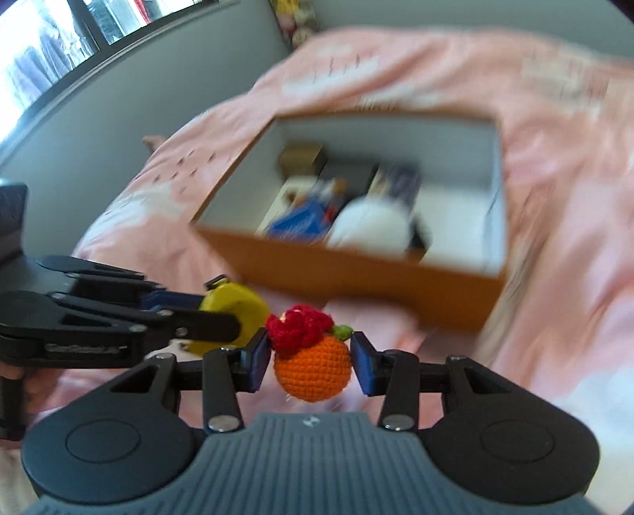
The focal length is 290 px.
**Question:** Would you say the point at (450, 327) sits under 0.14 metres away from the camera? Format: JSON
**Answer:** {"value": false}

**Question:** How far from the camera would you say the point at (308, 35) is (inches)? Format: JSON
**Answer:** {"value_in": 63.0}

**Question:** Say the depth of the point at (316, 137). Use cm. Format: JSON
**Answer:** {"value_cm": 39.3}

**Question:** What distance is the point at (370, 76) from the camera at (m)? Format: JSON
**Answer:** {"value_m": 0.473}

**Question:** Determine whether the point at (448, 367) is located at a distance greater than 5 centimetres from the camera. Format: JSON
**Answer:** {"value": true}

